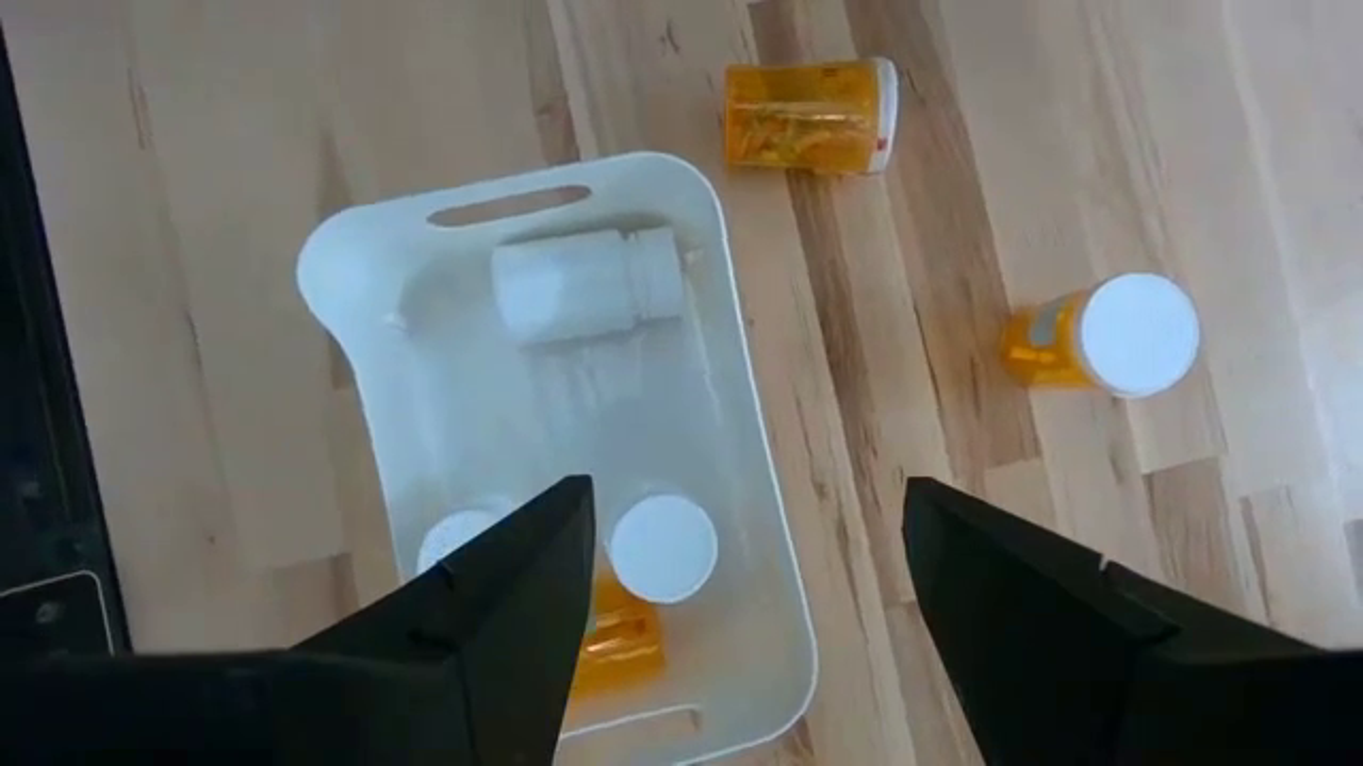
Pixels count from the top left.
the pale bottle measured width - 1.6 inches
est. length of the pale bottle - 2.9 inches
